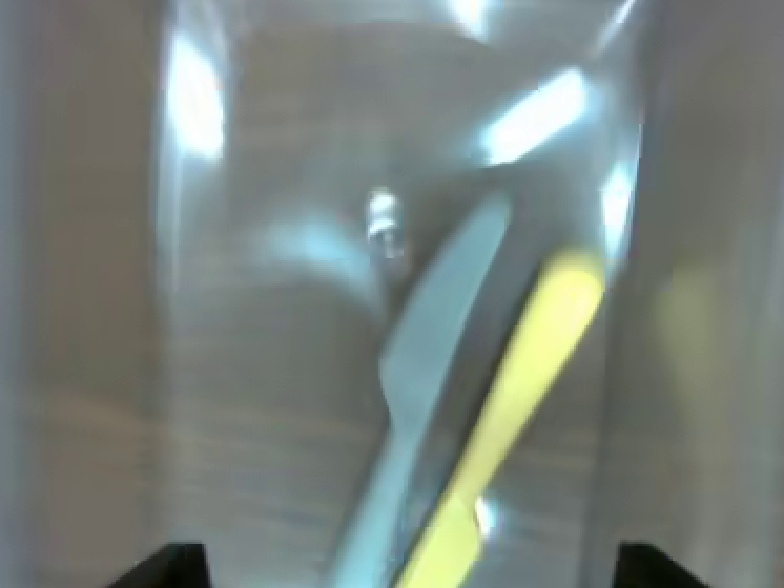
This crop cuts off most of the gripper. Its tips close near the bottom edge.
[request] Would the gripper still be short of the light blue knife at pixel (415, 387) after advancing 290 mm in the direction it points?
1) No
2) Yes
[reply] 1
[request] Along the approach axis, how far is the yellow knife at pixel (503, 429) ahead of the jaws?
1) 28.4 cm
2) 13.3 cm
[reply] 2
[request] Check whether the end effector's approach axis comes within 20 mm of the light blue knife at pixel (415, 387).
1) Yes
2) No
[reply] 2
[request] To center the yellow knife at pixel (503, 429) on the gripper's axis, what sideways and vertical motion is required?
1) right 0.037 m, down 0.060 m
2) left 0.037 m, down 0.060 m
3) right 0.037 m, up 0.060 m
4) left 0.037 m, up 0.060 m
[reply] 1
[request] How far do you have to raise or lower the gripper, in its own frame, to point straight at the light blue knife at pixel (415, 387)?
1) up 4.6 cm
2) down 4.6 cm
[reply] 2
